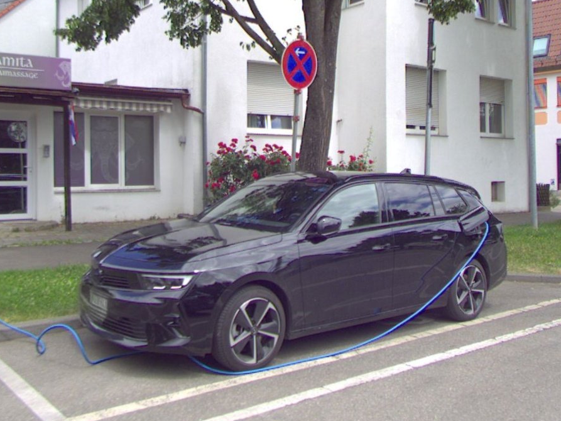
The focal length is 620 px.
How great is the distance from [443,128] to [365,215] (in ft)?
38.1

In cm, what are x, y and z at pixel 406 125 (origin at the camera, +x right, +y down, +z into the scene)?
(314, -206, 1576)

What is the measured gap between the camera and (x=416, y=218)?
592 cm

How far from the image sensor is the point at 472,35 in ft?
57.2

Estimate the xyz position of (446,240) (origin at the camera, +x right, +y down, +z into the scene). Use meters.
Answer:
(1.56, 0.26, 6.05)

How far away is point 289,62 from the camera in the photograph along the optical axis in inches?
293

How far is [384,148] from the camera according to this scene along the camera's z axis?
1551 cm

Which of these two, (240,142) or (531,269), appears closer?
(531,269)

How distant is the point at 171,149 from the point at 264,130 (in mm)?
2533

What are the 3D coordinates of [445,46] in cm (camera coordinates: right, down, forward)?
(435, -420, 1664)

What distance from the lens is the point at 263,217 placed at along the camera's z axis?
6.60 metres

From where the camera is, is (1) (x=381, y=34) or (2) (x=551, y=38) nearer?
(1) (x=381, y=34)

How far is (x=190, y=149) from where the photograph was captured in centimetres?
1400

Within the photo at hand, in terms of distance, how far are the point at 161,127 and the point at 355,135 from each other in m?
5.21

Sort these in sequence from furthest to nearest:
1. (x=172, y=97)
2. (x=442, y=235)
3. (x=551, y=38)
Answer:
(x=551, y=38) → (x=172, y=97) → (x=442, y=235)

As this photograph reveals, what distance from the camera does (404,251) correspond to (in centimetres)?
579

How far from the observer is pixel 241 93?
14.6m

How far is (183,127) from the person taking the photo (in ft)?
46.5

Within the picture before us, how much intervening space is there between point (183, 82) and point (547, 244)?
26.8 ft

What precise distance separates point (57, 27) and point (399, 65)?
386 inches

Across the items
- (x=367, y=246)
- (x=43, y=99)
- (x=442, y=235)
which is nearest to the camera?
(x=367, y=246)

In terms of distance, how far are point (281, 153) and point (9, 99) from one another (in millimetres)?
5593

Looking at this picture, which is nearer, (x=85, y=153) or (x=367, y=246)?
(x=367, y=246)
